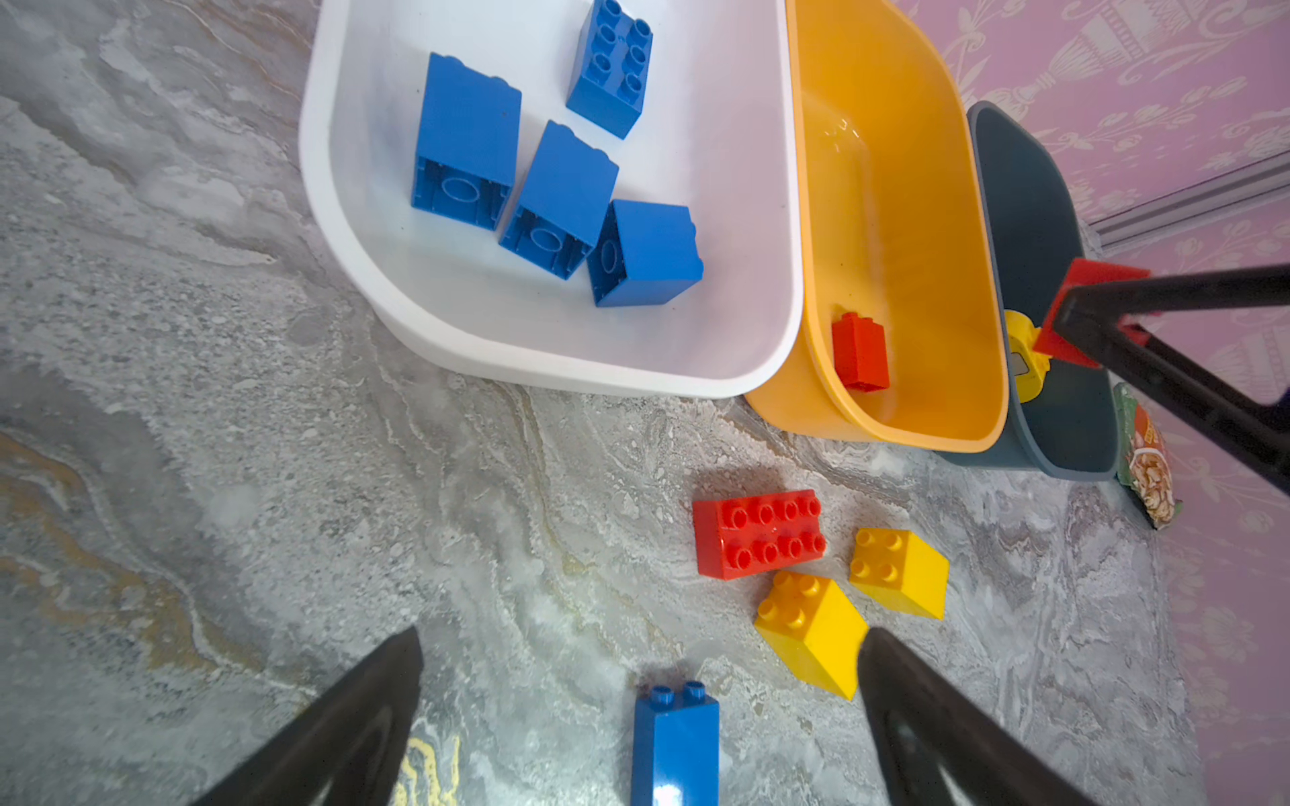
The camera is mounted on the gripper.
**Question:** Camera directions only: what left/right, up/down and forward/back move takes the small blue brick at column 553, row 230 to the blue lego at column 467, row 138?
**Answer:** Left 2.6 centimeters, then up 2.3 centimeters, then back 1.8 centimeters

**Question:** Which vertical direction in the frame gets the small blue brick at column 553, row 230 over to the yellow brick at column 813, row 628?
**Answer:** Down

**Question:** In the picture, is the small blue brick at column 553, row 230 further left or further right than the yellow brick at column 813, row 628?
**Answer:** Left

